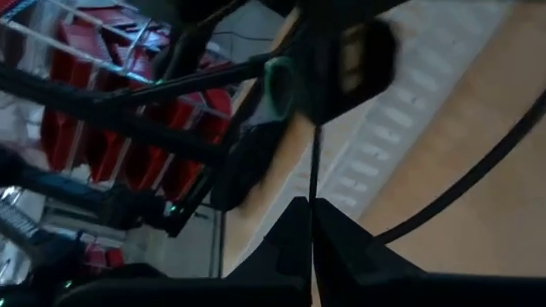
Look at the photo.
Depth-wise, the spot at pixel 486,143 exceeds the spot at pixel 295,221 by 9.6 centimetres.
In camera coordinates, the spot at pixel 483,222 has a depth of 16.5 centimetres.
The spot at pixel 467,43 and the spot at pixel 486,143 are 6.7 centimetres apart.
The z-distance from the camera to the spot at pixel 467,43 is 19.8 centimetres.
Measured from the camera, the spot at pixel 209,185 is 59.8 centimetres away.
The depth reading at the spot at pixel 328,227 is 7.9 centimetres.
